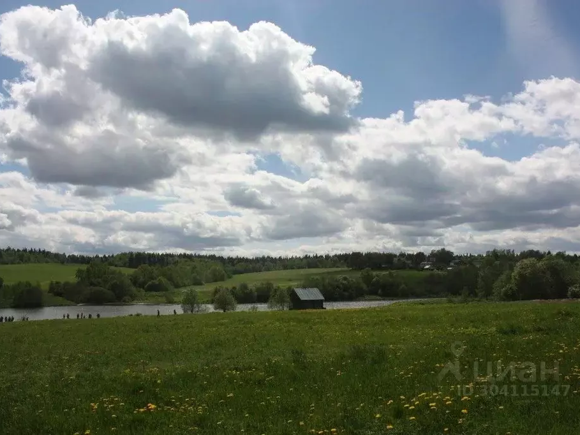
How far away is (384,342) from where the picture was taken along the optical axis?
2257 centimetres

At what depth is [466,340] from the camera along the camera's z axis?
2015cm

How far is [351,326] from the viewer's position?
31.7 metres

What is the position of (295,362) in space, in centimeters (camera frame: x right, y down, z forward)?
(20, 497, 1711)

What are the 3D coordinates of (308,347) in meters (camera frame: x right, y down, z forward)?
(0.84, 5.87, 22.54)

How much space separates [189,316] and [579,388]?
45.8 m

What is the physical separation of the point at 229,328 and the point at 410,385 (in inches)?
911

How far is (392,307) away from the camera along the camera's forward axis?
60.3 m

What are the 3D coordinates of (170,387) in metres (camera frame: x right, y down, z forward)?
(-3.52, 5.01, 14.82)

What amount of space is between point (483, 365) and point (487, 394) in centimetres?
353

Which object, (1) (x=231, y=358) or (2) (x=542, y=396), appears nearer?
(2) (x=542, y=396)

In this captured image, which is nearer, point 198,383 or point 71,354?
point 198,383

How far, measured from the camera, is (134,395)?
1385cm

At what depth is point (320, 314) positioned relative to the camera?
44.6 meters

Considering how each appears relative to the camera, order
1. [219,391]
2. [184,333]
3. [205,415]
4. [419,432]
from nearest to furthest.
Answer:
[419,432], [205,415], [219,391], [184,333]

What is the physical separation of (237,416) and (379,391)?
350cm

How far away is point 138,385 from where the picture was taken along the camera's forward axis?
578 inches

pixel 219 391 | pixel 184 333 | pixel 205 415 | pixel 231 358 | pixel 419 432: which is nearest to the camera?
pixel 419 432

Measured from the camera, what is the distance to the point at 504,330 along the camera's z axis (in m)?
23.1

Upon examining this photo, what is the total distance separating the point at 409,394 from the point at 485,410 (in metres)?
1.96

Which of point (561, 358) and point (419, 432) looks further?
point (561, 358)

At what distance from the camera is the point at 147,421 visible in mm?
11223

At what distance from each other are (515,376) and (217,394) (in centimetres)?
761
